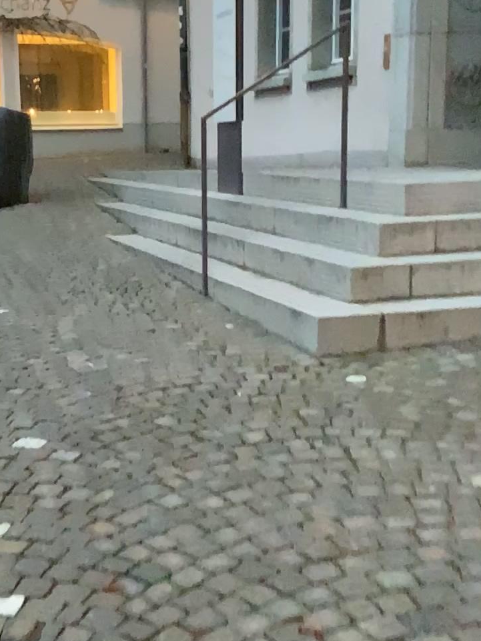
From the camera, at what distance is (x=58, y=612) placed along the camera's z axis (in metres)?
2.56

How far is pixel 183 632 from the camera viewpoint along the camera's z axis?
2485 mm

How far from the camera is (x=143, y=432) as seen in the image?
3.83 meters

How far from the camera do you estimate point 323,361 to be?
4687 mm

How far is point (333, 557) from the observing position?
2865 mm

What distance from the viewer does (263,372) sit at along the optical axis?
455cm

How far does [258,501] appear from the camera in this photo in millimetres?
3225

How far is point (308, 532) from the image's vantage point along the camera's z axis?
3.02 m
